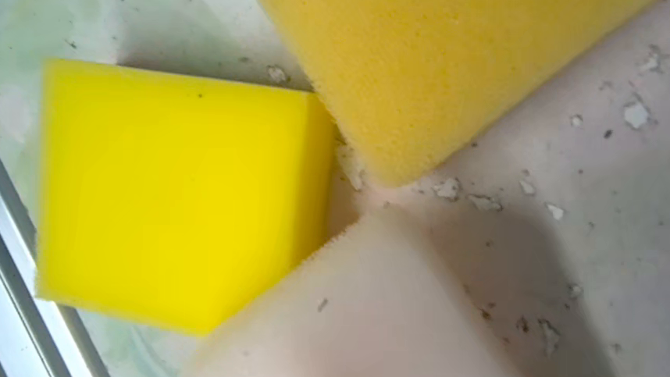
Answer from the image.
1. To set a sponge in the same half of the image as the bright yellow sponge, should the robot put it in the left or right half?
left
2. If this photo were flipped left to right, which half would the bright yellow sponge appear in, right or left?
right
